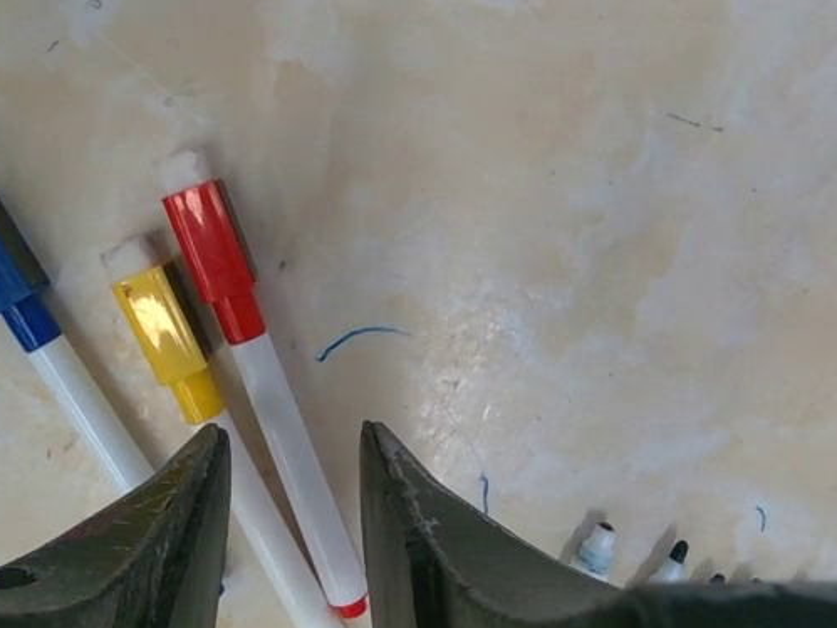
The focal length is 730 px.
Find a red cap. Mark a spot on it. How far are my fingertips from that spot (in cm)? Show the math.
Where the fingertips would meet: at (294, 441), depth ≈ 14.9 cm
Red cap: at (197, 209), depth ≈ 14.5 cm
Ahead = object depth - fingertip depth = 14.5 - 14.9 = -0.4 cm
Right of the fingertips ≈ -1.9 cm
Down from the fingertips ≈ -4.7 cm
Total distance = √(ahead² + right² + down²) = √((-0.4)² + (-1.9)² + (-4.7)²) = 5.1 cm
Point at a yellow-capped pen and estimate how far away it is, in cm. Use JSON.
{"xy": [133, 264], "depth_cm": 15.8}
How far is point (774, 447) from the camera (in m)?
0.169
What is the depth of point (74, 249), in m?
0.160
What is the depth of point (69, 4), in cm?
14.9
